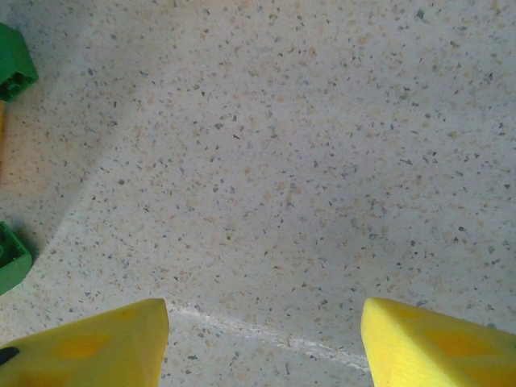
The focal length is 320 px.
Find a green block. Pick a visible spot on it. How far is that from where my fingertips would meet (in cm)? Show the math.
Where the fingertips would meet: at (263, 313), depth ≈ 9.3 cm
Green block: at (18, 74), depth ≈ 20.9 cm
Ahead = object depth − fingertip depth = 20.9 − 9.3 = 11.6 cm
Right of the fingertips ≈ -16.2 cm
Down from the fingertips ≈ -11.6 cm
Straight-line distance = √(ahead² + right² + down²) = √(11.6² + (-16.2)² + (-11.6)²) = 23.1 cm
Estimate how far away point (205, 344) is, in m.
0.175
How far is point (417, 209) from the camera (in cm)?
14.5
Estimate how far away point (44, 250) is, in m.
0.208
